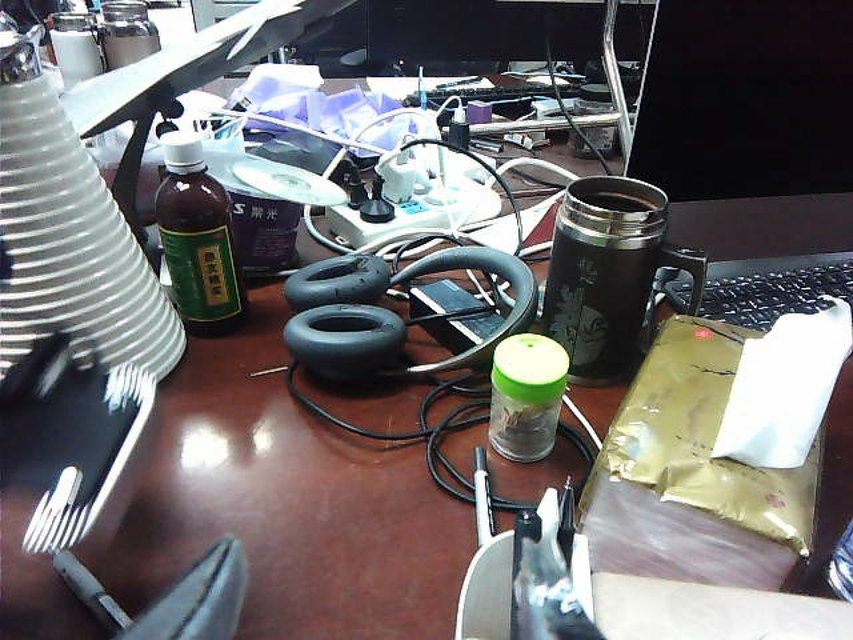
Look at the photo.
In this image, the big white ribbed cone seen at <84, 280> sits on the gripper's left.
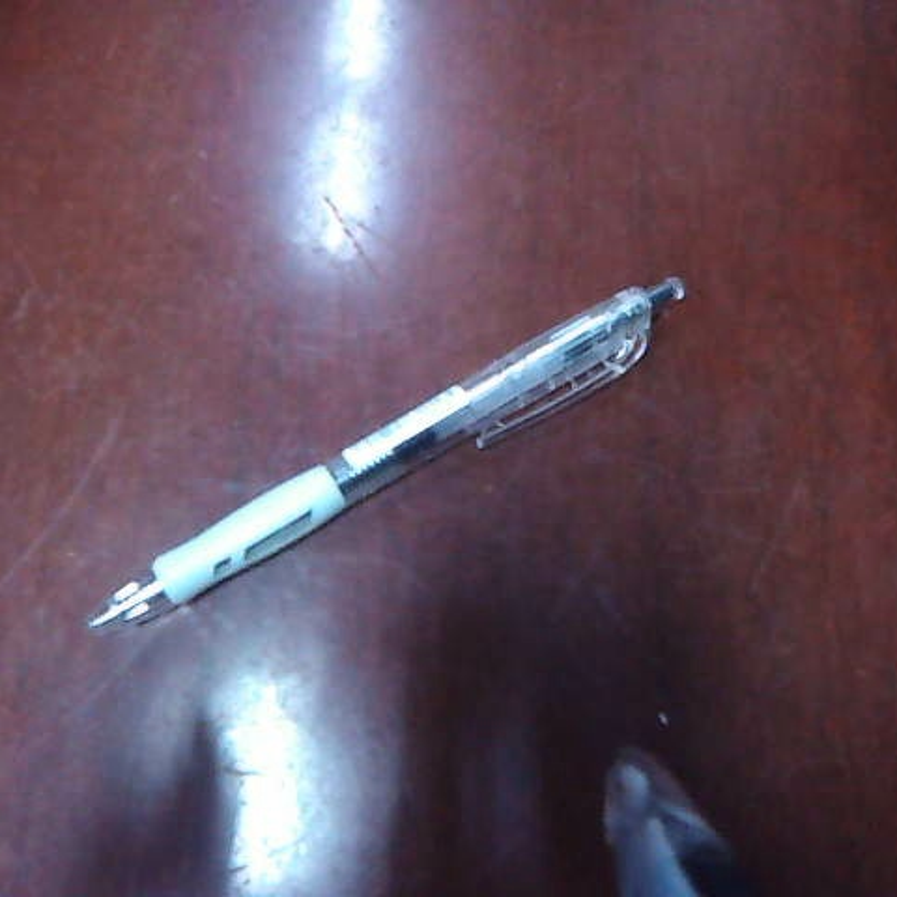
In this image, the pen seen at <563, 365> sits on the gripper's right.
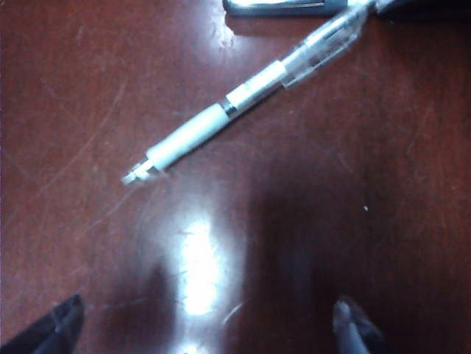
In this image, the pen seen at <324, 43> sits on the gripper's right.
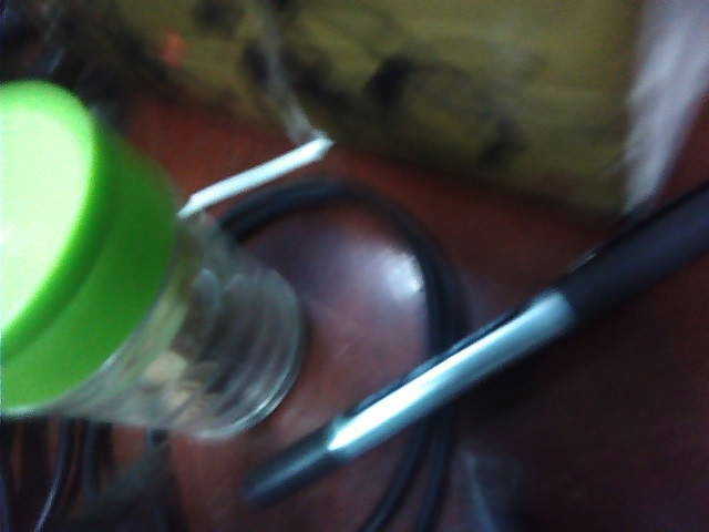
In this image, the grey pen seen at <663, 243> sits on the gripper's right.
